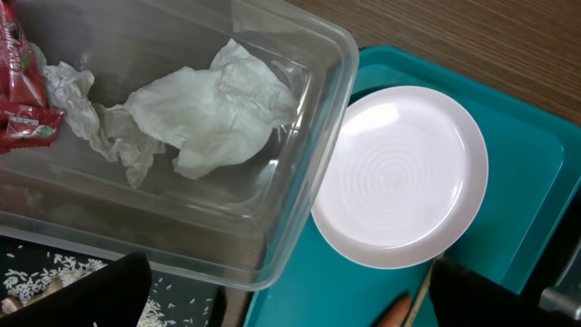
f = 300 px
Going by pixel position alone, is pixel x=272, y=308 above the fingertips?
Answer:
no
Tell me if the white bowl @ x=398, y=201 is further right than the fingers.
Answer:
yes
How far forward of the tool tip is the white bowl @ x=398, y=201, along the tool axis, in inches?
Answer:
7.6
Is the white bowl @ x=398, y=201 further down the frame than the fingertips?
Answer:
no
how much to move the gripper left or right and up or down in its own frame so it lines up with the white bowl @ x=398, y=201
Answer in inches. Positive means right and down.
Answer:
(4.5, 4.0)
